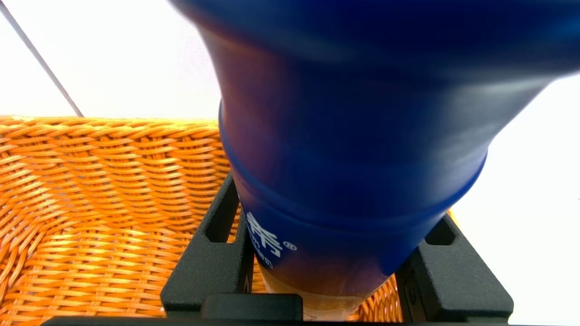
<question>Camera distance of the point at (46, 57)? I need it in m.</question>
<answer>The camera is 0.147 m from the point at (46, 57).</answer>
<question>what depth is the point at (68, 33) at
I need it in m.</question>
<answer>Estimated at 0.137 m.</answer>
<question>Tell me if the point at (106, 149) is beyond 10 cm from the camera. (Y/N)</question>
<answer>Y</answer>
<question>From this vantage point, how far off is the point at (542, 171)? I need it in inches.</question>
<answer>About 9.5 in from the camera.</answer>
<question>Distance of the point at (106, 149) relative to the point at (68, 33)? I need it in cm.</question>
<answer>About 7.0 cm, straight-line.</answer>
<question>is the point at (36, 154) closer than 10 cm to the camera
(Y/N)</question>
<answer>N</answer>
